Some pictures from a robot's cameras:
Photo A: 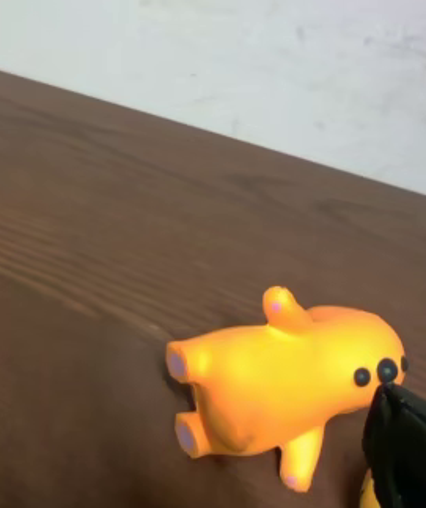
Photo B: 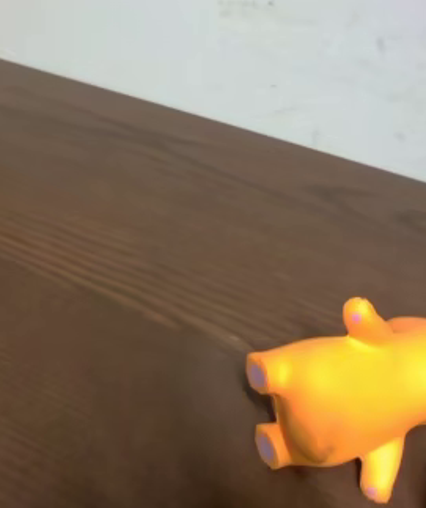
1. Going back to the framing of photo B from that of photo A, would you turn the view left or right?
Left.
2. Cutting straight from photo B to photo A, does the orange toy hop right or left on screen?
Left.
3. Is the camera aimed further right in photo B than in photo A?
No.
